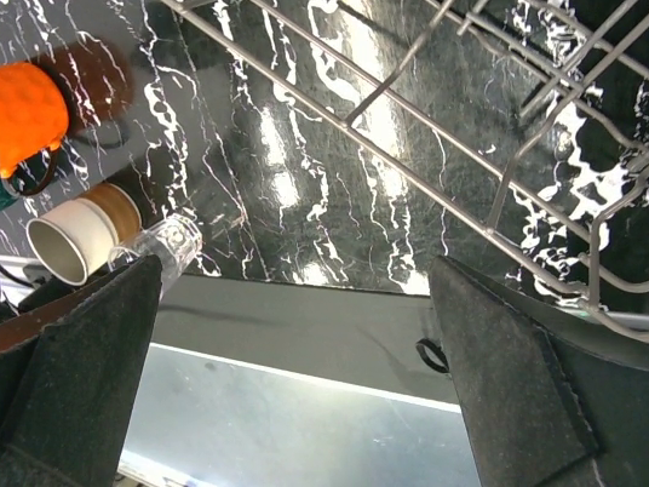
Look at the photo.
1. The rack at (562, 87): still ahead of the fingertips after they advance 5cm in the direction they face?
yes
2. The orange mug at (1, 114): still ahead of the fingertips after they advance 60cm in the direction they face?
no
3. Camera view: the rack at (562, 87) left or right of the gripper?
right
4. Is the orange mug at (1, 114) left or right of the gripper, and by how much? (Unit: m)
left 0.257
